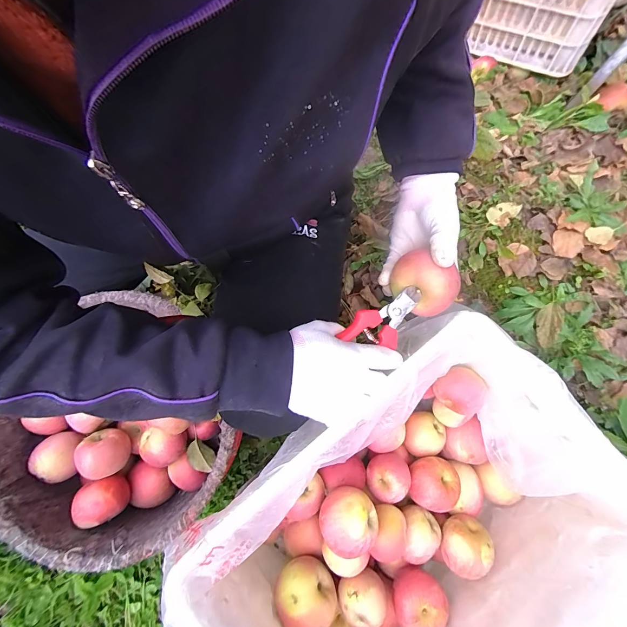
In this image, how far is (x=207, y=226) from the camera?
0.24 meters

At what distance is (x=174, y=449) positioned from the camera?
0.50 m

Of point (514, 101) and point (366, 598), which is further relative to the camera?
point (514, 101)

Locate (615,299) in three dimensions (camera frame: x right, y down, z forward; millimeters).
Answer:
(519, -24, 540)

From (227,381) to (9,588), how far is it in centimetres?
67.0

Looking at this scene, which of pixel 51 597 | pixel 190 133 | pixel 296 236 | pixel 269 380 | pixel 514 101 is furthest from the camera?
pixel 514 101

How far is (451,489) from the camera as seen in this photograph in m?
0.48

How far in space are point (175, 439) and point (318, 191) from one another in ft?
1.50

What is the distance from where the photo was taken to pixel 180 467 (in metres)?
0.52

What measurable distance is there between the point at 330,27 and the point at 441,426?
1.810ft

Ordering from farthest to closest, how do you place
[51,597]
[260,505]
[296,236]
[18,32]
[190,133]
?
[51,597]
[296,236]
[260,505]
[190,133]
[18,32]

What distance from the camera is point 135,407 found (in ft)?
0.77

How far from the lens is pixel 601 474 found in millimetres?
393

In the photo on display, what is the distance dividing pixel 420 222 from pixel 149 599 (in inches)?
29.91

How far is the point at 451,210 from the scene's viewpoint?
0.33 metres

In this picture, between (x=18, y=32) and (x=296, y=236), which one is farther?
(x=296, y=236)

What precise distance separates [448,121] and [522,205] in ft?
1.19

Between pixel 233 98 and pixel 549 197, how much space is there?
652 mm

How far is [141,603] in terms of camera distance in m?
0.55

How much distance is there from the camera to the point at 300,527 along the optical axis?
0.51 m

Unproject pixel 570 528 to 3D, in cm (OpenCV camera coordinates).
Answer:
(34.4, 28.7, 42.0)

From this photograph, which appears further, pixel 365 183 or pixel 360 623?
pixel 365 183

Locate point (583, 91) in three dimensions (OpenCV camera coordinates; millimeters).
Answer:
(576, -473, 668)
